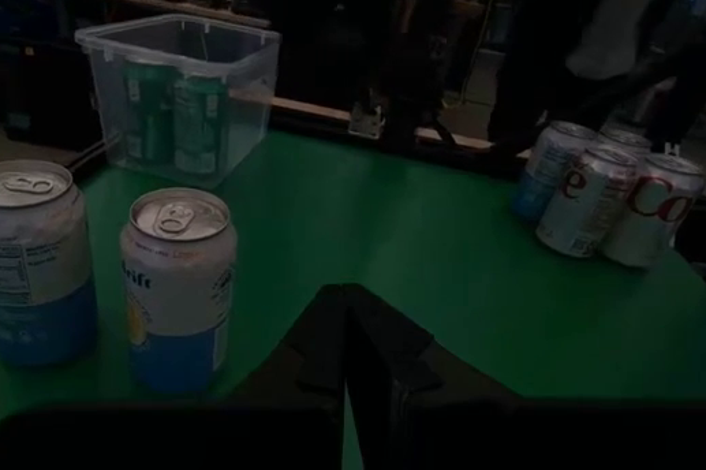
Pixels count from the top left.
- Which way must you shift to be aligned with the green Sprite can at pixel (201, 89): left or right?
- Going by the photo, left.
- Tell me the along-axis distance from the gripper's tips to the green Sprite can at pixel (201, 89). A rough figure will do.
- 0.40 metres forward.
